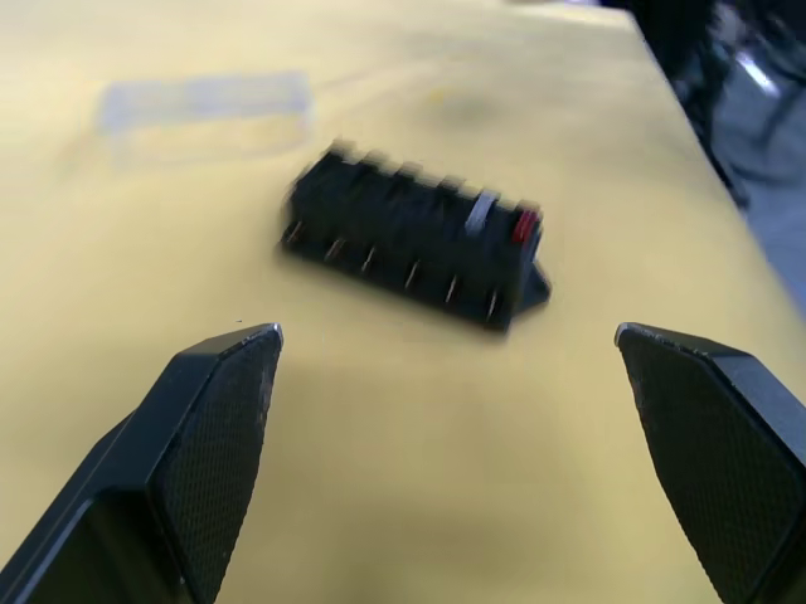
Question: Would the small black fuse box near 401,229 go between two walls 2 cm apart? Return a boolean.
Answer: false

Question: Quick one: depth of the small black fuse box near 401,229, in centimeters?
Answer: The camera is 17.4 cm from the small black fuse box near 401,229.

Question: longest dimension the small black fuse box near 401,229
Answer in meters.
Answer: Probably 0.103 m.

